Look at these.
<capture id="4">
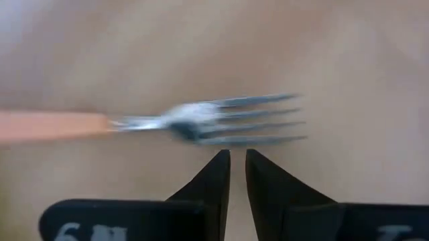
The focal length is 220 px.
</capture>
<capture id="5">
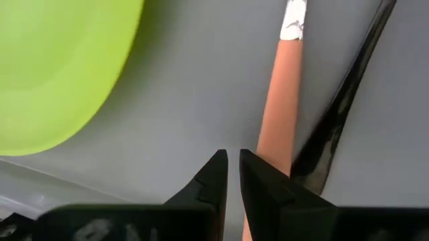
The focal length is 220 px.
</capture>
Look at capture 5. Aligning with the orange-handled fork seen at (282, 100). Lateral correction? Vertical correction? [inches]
It needs 0.7 inches to the right and 1.3 inches up.
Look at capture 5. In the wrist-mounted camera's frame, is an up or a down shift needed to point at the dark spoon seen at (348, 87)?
Shift up.
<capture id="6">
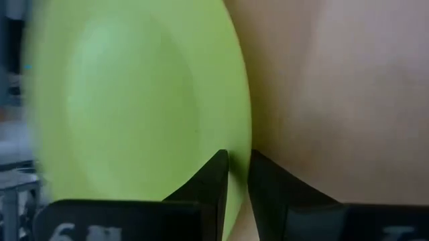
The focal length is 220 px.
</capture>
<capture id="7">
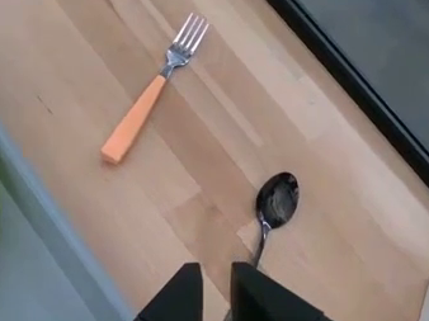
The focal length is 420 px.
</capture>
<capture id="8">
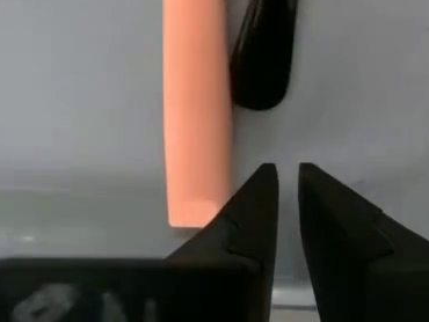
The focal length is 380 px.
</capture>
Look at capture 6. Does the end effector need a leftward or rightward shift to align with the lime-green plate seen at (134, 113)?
It's left for the lime-green plate seen at (134, 113).
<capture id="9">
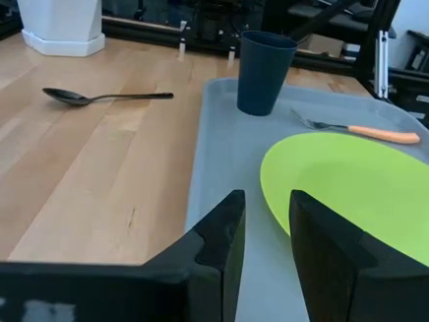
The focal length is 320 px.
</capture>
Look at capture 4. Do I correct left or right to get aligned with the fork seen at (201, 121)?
Left, that's it.
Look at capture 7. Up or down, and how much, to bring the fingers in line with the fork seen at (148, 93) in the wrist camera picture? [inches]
The fork seen at (148, 93) is 1.0 inches up.
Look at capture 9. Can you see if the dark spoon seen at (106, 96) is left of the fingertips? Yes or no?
yes
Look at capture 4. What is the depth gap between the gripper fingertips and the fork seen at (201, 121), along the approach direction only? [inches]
Approximately 0.7 inches.
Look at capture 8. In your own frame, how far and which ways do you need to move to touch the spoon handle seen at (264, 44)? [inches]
Go 0.3 inches to the left, 1.5 inches up and 0.3 inches forward.
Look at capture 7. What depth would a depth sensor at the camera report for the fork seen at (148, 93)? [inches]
I'd say 15.5 inches.
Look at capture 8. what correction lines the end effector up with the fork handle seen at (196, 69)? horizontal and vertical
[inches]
You'd go 1.0 inches to the left and 1.3 inches up.
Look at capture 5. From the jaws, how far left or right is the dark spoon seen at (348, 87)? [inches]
Close to 1.8 inches to the right.
